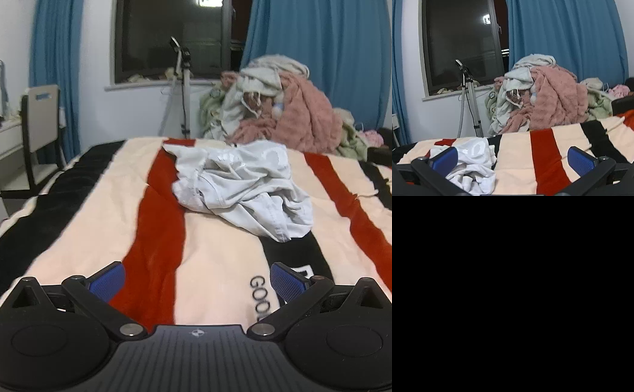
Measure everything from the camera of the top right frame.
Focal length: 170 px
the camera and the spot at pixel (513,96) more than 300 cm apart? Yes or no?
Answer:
No
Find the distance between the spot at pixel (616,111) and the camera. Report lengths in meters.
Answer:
About 1.077 m
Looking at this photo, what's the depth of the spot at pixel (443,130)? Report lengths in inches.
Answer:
About 69.3 in
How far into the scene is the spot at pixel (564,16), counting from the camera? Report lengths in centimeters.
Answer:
About 168.2 cm
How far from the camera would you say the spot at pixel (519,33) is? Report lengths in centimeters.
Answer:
About 167.8 cm
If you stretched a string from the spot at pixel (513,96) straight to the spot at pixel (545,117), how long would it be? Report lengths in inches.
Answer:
About 11.5 in
